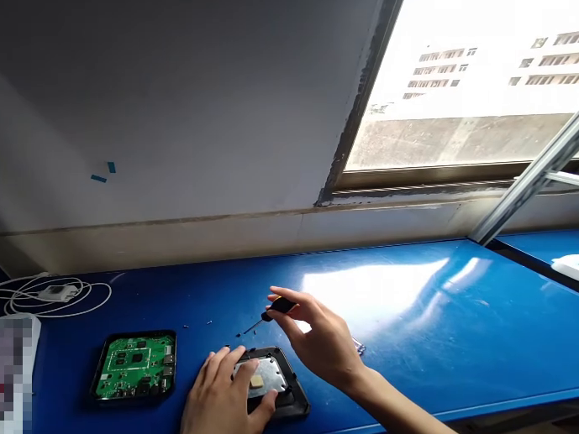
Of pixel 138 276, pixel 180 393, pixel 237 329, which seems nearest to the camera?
pixel 180 393

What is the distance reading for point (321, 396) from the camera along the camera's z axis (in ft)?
1.158

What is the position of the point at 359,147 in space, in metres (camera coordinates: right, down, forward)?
(0.510, -0.729, 2.427)

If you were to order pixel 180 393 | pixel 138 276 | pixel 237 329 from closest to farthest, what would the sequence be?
1. pixel 180 393
2. pixel 237 329
3. pixel 138 276

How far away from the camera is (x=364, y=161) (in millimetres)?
2624

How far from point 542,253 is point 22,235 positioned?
1205 mm

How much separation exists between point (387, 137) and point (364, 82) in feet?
6.889

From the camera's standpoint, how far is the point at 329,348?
29.3cm

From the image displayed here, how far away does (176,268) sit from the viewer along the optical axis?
1.839 ft

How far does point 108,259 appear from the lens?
0.502 meters

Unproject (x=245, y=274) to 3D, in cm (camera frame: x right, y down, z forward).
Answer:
(-10.0, 17.2, 58.8)

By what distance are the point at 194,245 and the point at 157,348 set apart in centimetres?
28.2

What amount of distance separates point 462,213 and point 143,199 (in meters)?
0.809

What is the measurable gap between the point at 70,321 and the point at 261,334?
325mm

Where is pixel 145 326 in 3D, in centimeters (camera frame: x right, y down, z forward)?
(-23.1, 23.9, 37.5)

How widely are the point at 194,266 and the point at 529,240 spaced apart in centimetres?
87.5

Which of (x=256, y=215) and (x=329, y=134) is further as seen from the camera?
(x=256, y=215)

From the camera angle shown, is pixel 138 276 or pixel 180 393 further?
pixel 138 276

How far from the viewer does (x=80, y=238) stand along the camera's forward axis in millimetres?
462

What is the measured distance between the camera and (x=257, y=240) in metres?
0.627

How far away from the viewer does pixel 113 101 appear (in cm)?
35.2

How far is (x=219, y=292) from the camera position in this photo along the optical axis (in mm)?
503
